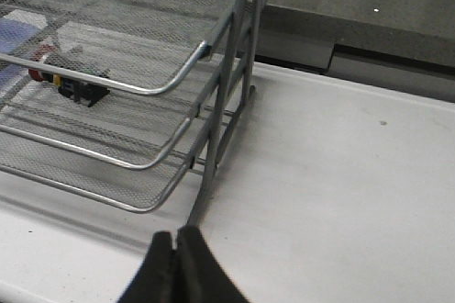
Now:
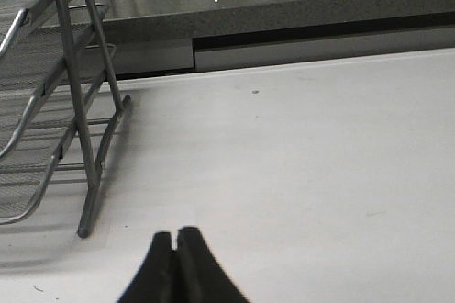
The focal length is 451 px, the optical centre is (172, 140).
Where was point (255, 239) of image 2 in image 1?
[342, 299]
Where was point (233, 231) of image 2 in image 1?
[323, 283]
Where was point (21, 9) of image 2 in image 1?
[203, 42]
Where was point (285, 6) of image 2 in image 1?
[450, 43]
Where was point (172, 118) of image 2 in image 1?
[290, 127]
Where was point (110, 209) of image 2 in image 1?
[215, 214]
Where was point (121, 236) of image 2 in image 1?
[220, 247]
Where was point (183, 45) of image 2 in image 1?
[324, 46]
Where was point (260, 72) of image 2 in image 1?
[395, 99]
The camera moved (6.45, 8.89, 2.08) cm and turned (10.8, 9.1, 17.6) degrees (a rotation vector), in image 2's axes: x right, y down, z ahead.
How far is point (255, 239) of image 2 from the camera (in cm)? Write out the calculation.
Same point in image 1: (342, 299)
Lens distortion: small
Corrected for the turn = (342, 299) rotated by (-10.8, -9.1, -17.6) degrees = (328, 338)
Disparity in y = 338 − 239 = 99 px
Pixels from centre = 338 − 140 = 198 px
Depth = (focal length × move down − pixels from centre × move ahead) / disparity = (451 × 8.89 − 198 × 2.08) / 99 = (4009.39 − 411.84) / 99 = 3597.55 / 99 = 36.3 cm
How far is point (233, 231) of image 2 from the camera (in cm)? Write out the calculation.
Same point in image 1: (323, 283)
Lens distortion: small
Corrected for the turn = (323, 283) rotated by (-10.8, -9.1, -17.6) degrees = (305, 328)
Disparity in y = 328 − 231 = 97 px
Pixels from centre = 328 − 140 = 188 px
Depth = (focal length × move down − pixels from centre × move ahead) / disparity = (451 × 8.89 − 188 × 2.08) / 97 = (4009.39 − 391.04) / 97 = 3618.35 / 97 = 37.3 cm
